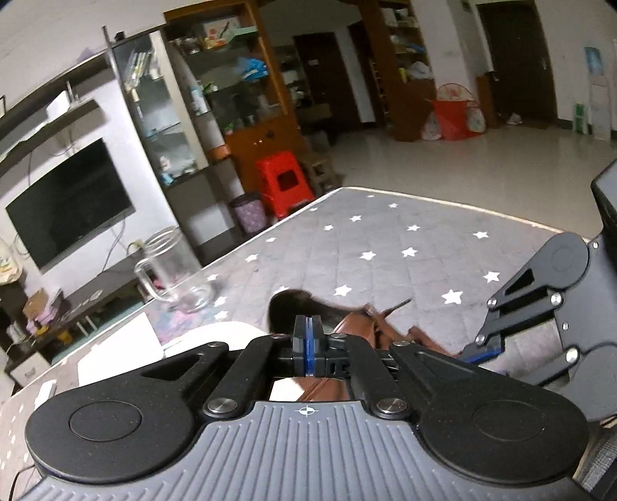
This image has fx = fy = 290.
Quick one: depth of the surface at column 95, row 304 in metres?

That's 1.52 meters.

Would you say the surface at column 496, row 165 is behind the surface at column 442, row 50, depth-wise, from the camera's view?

No.

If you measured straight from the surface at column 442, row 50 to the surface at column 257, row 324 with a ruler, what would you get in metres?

Around 4.25 meters, point to point.

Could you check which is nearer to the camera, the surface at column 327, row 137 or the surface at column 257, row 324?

The surface at column 257, row 324 is closer.

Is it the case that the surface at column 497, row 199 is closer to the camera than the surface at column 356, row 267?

No.

